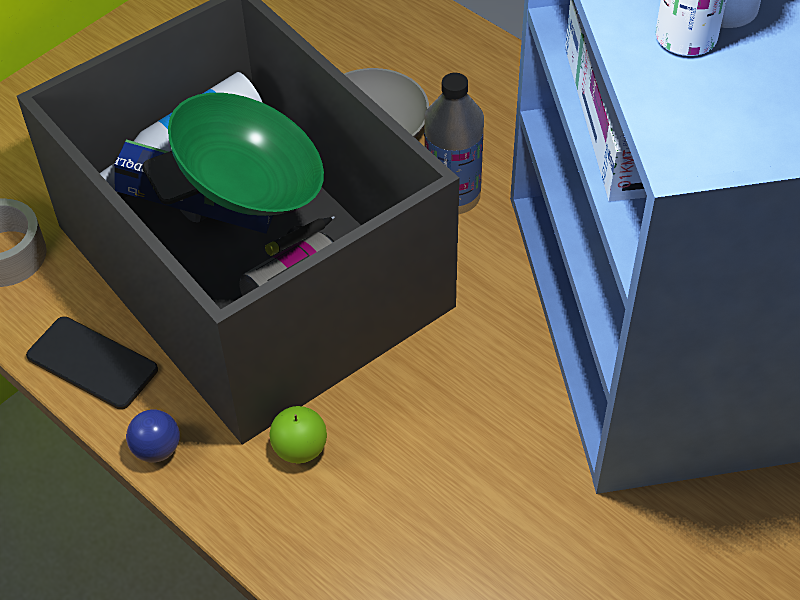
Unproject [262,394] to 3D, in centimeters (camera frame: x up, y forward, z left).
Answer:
(-10.0, 142.5, 14.5)

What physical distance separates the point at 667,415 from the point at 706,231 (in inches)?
10.91

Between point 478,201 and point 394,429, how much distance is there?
13.60 inches

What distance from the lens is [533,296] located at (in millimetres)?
1582

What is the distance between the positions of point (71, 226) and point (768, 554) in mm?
868

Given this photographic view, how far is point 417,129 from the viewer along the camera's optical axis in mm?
1723

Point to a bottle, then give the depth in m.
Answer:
(457, 136), 1.556 m

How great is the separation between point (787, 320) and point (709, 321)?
7.7 cm

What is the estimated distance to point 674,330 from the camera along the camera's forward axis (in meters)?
1.204

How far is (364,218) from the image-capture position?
163.0 cm

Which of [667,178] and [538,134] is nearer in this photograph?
[667,178]

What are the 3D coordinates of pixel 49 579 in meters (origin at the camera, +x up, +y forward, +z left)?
(-0.432, 2.092, 0.542)

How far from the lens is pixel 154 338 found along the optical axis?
5.078ft

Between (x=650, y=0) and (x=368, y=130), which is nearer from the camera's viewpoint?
(x=650, y=0)

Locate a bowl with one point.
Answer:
(244, 154)

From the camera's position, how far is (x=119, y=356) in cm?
152.9

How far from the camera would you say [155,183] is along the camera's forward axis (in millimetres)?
1485

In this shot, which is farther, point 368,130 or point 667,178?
point 368,130

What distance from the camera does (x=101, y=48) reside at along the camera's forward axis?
1857 mm
